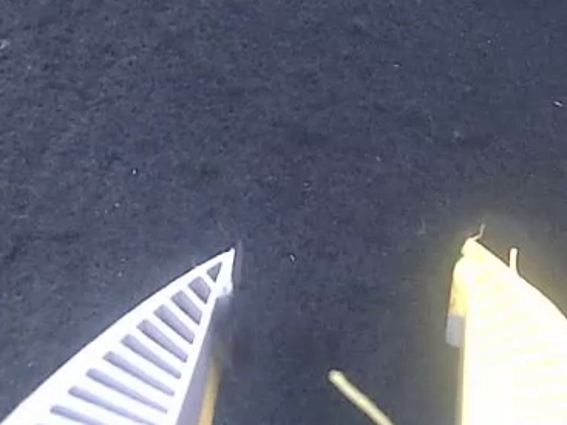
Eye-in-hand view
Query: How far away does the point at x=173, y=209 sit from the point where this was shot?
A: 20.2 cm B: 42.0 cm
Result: A
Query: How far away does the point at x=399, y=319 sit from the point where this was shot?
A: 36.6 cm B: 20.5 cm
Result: B
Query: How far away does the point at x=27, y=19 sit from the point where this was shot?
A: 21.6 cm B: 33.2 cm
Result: A
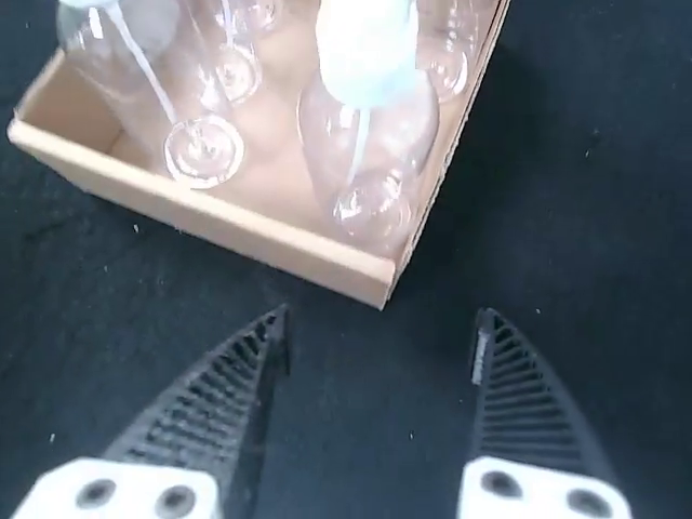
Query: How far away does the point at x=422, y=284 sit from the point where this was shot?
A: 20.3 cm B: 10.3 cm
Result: A
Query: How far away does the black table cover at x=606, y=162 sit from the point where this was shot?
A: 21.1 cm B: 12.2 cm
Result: A
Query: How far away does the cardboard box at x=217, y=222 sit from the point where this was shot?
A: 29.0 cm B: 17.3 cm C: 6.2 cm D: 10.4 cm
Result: B
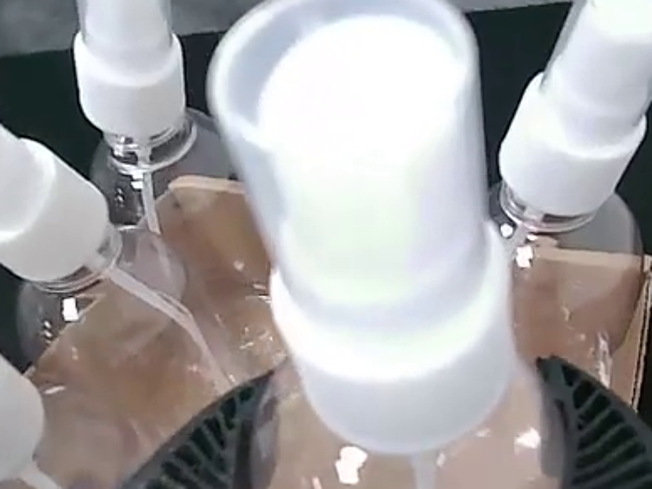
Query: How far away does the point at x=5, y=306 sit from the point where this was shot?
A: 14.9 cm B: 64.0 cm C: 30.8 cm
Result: C
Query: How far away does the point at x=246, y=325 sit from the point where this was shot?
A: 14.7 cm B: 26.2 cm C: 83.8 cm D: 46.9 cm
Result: B
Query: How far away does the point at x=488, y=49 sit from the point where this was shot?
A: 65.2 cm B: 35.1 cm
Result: B
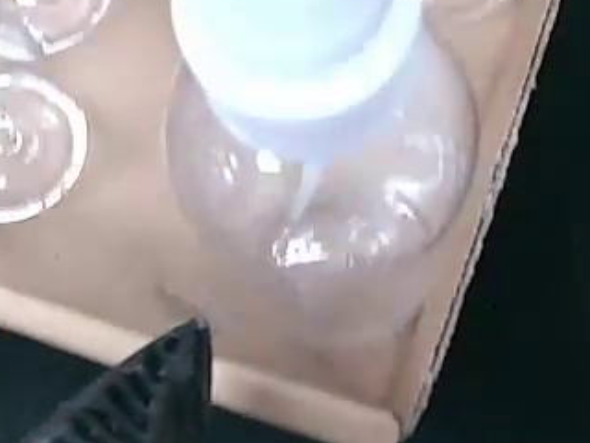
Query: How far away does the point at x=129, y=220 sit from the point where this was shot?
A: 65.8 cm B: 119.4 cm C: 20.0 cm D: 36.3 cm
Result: C
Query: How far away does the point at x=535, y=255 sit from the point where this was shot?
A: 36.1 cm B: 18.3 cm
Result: B
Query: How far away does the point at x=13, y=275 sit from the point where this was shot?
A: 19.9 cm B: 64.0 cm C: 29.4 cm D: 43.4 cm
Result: A
